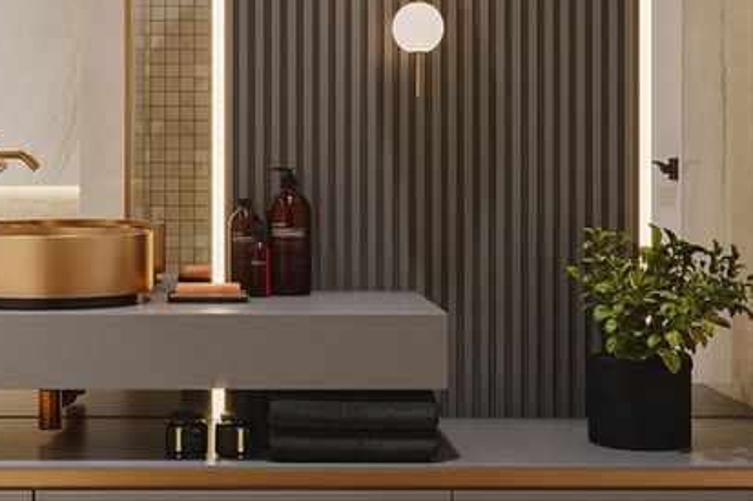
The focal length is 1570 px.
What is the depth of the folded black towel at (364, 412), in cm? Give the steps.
Edges: (266, 414), (440, 414)
True size ≈ 32.6 cm
Size in the image = 440 - 266 = 174 px
Distance = focal length * true size / size in the image = 1570 * 32.6 / 174 = 294.1 cm
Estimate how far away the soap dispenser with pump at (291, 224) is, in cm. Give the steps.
Edges: (288, 168), (288, 296)
True size ≈ 26.4 cm
Size in the image = 296 - 168 = 128 px
Distance = focal length * true size / size in the image = 1570 * 26.4 / 128 = 323.8 cm
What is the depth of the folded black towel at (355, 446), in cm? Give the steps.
Edges: (266, 448), (443, 448)
True size ≈ 32.8 cm
Size in the image = 443 - 266 = 177 px
Distance = focal length * true size / size in the image = 1570 * 32.8 / 177 = 290.9 cm
